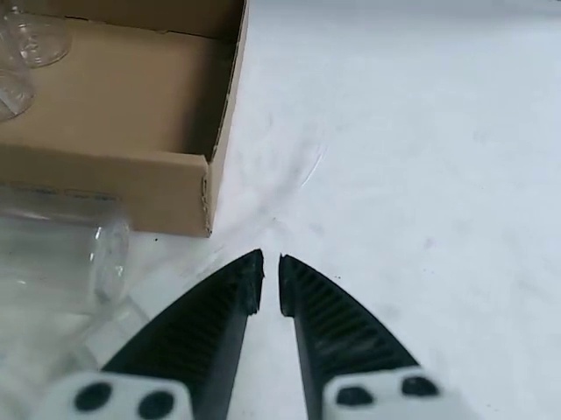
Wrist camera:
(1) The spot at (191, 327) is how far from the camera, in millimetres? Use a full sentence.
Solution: From where the picture was taken, the spot at (191, 327) is about 98 millimeters away.
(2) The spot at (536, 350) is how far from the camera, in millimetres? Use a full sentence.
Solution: From where the picture was taken, the spot at (536, 350) is about 179 millimeters away.
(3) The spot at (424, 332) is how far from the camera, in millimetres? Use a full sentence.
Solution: From where the picture was taken, the spot at (424, 332) is about 175 millimeters away.
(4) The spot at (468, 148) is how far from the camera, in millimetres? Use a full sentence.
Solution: From where the picture was taken, the spot at (468, 148) is about 243 millimeters away.
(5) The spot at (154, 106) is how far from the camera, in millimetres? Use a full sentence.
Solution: From where the picture was taken, the spot at (154, 106) is about 222 millimeters away.
